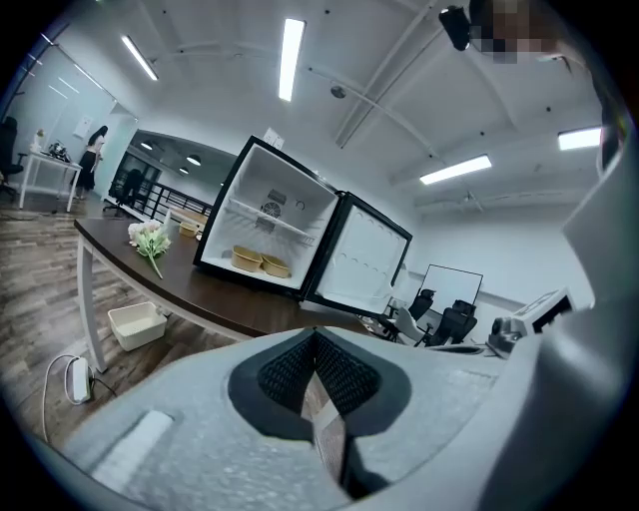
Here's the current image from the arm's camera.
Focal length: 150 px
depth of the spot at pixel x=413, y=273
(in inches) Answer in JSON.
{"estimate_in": 136.0}
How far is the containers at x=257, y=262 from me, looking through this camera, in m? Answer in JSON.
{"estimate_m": 0.522}
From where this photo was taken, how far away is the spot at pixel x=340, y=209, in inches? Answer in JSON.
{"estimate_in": 22.6}
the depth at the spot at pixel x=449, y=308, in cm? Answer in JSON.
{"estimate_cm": 164.9}
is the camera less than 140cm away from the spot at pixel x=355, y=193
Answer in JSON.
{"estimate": false}
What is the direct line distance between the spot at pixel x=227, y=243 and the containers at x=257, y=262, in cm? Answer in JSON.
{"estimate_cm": 22.6}
